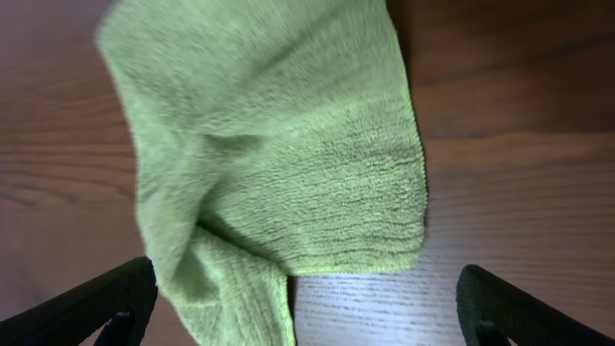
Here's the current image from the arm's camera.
Point [515, 19] and point [219, 85]: which of them is farther from the lens?
Point [219, 85]
So how far away from us is point [538, 163] in this picture?
0.143 metres
Check whether point [372, 83] lies at a greater depth than point [150, 113].
No
how far point [600, 162] from point [538, 163]
0.022 metres
Figure out whether point [145, 132] or point [600, 162] is nearer the camera.
Point [600, 162]
dist point [219, 85] to point [515, 19]?
0.161 metres
Distance, point [145, 132] to point [150, 113]?
0.017 metres
